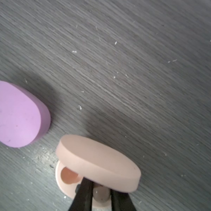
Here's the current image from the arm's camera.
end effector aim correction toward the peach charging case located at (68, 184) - 3cm left; 1cm down
